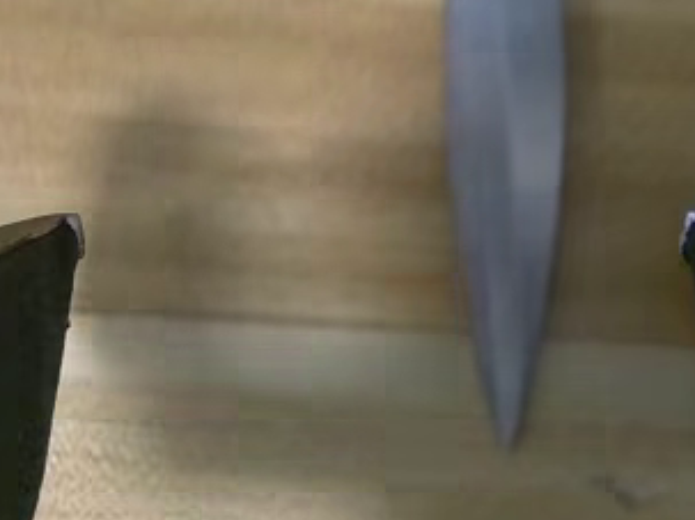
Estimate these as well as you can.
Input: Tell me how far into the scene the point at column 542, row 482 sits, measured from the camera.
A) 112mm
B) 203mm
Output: A
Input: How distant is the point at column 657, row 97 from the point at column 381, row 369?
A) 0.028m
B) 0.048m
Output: B
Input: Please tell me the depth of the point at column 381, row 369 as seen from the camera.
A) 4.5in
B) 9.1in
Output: A
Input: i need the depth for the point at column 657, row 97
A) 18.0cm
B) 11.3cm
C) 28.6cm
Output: B
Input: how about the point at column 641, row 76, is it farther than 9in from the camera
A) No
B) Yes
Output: A
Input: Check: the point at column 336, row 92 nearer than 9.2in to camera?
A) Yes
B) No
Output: A
